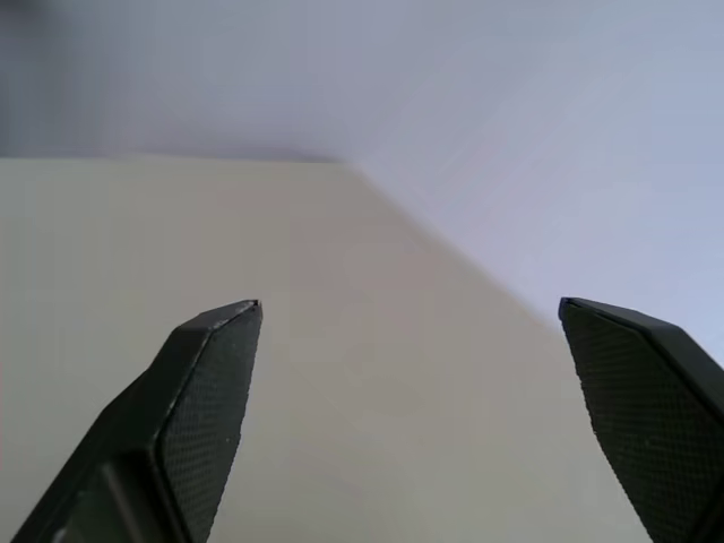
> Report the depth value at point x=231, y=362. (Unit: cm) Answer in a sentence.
Point x=231, y=362 has a depth from the camera of 8.2 centimeters.
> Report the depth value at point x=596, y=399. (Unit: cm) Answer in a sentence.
Point x=596, y=399 has a depth from the camera of 8.8 centimeters.
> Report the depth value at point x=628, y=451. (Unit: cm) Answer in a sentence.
Point x=628, y=451 has a depth from the camera of 7.6 centimeters.
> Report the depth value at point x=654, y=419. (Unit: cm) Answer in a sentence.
Point x=654, y=419 has a depth from the camera of 6.9 centimeters.
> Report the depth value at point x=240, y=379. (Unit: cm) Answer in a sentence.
Point x=240, y=379 has a depth from the camera of 8.8 centimeters.
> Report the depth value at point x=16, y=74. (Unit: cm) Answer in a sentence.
Point x=16, y=74 has a depth from the camera of 87.8 centimeters.
